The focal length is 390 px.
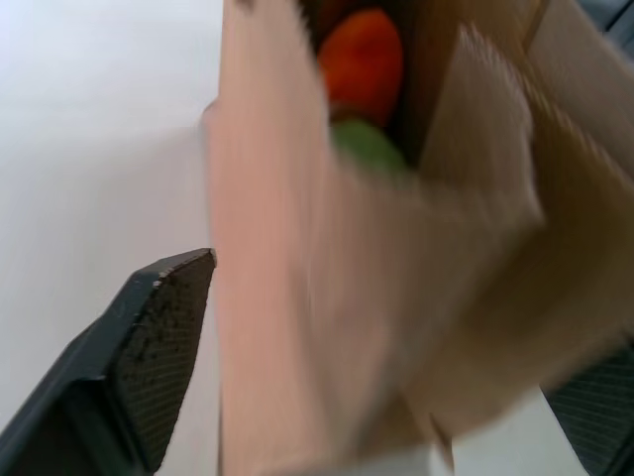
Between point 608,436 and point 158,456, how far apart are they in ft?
0.253

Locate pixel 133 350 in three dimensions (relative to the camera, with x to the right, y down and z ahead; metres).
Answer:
(-0.029, 0.017, 0.061)

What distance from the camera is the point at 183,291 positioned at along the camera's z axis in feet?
0.259

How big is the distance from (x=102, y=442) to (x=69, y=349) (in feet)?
0.050

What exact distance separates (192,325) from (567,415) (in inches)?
2.99

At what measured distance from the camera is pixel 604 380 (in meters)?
0.066

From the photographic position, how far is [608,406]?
66 millimetres

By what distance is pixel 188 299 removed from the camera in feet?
0.268

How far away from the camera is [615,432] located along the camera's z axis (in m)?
0.065

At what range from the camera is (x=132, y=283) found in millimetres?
70

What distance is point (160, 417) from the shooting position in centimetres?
6.8

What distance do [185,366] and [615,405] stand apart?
7.9 centimetres

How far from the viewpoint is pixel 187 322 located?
0.081m

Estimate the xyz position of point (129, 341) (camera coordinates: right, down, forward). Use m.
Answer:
(-0.029, 0.016, 0.060)

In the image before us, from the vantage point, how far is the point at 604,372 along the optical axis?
66 millimetres

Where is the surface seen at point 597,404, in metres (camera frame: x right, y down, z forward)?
(0.049, 0.029, 0.067)

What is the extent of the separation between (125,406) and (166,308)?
0.058 ft

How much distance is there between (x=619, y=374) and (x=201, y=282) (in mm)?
82
